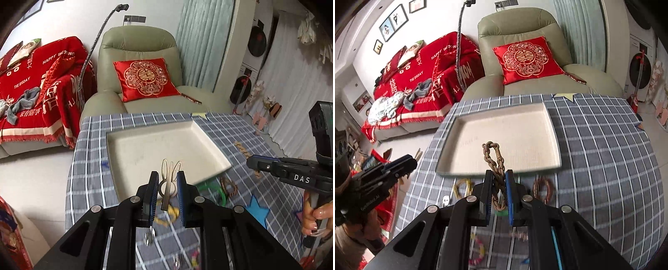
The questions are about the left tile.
### How far away does the rabbit-shaped hair clip at <169, 183> sit from the point where this was shot?
A) 127 mm
B) 85 mm
A

### Quick one: depth of the surface at <191, 141>?
A) 215 mm
B) 398 mm
B

### Is the cream tray at <146, 149> further back in the scene than the green armchair at <138, 39>?
A) Yes
B) No
B

